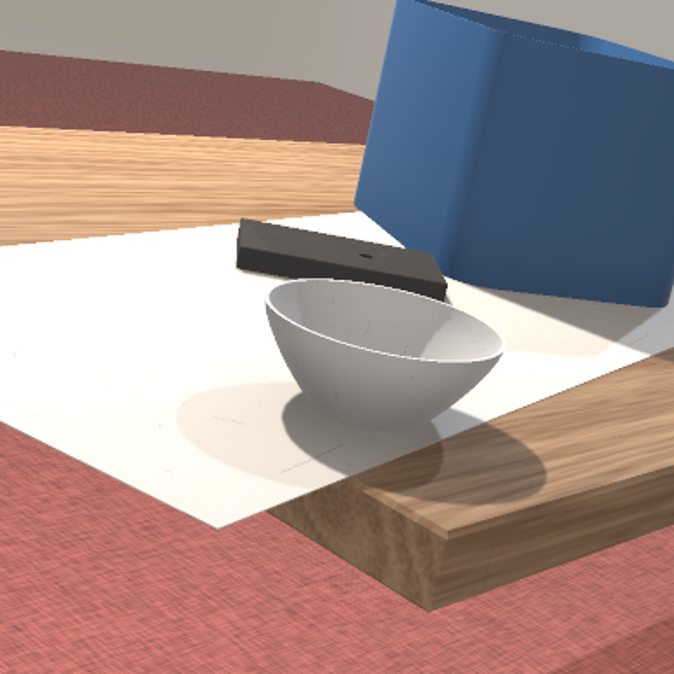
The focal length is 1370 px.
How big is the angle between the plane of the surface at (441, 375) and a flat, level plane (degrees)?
68°

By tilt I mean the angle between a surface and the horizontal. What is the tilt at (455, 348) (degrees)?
59°

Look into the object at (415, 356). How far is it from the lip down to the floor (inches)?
1.3 inches

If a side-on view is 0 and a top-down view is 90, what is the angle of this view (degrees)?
17°

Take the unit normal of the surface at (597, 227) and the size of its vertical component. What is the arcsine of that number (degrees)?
0°

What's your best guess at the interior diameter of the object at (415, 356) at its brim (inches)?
3.6 inches

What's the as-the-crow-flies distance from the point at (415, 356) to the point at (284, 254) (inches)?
6.1 inches

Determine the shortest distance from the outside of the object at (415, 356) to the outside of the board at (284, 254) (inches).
5.1 inches

